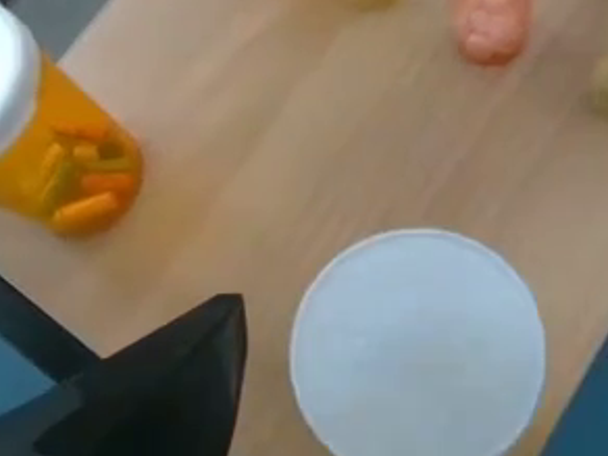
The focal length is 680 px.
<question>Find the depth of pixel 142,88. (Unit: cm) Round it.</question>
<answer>23 cm.</answer>
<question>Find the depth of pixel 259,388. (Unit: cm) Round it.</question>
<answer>19 cm.</answer>
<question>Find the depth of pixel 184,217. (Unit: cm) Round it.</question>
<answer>21 cm.</answer>
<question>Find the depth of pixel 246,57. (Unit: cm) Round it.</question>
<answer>22 cm.</answer>
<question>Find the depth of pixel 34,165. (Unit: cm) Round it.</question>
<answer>18 cm.</answer>
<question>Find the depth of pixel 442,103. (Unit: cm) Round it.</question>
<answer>20 cm.</answer>
